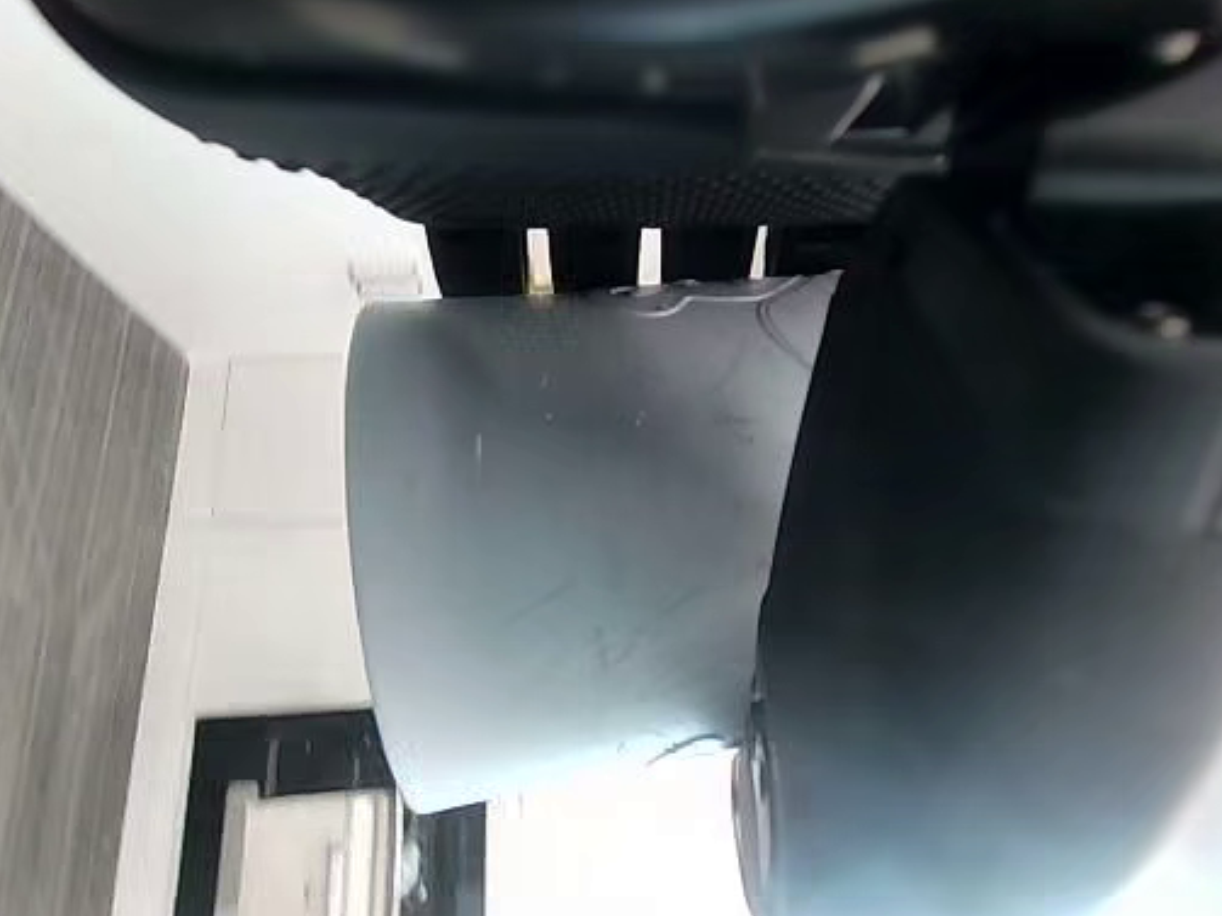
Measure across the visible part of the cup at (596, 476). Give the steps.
Actual size ≈ 5.8 cm
Edges: (586, 295), (614, 767)
Apparent size = √((614 - 586)² + (767 - 295)²) = 473 px
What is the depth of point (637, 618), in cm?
7.8
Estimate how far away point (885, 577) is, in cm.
5.6
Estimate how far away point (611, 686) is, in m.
0.079
